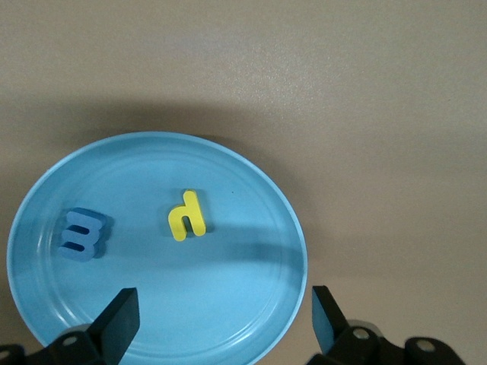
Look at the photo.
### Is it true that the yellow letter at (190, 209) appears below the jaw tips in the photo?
no

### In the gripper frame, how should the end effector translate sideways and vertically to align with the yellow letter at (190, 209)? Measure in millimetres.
26 mm to the left, then 37 mm up

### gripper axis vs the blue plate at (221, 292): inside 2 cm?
no

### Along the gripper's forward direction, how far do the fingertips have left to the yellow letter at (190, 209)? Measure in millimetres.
44 mm

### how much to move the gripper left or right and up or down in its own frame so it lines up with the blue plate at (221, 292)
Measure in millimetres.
7 mm to the left, then 32 mm down

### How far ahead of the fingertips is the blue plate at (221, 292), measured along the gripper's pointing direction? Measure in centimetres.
6.1 cm

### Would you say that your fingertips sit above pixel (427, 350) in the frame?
yes

